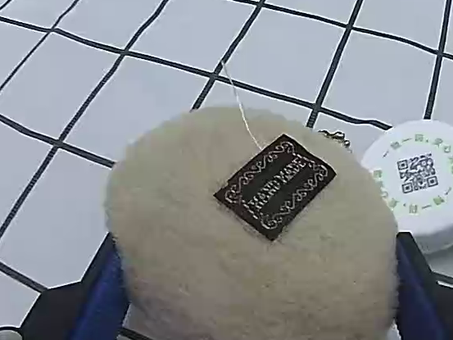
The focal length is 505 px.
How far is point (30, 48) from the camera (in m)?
0.195
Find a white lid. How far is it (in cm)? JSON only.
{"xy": [424, 181], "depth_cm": 13.5}
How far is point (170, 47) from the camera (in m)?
0.194
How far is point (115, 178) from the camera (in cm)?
11.7
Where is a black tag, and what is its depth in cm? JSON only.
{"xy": [275, 187], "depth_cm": 10.7}
